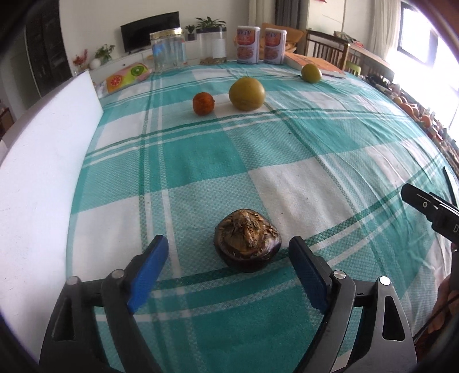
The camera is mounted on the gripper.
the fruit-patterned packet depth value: 32.0 centimeters.
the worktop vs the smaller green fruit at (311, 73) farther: The smaller green fruit.
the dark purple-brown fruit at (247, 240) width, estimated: 3.9 centimeters.
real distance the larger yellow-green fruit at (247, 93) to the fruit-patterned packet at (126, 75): 34.0 centimeters.
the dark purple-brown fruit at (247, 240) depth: 9.7 centimeters.
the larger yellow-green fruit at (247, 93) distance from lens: 20.3 centimeters.
